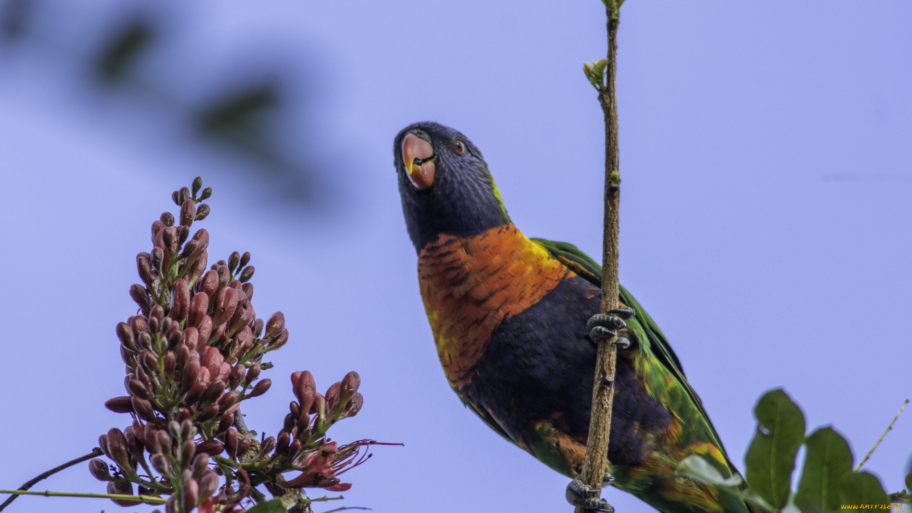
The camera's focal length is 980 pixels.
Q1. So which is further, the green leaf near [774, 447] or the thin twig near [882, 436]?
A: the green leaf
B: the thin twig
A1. B

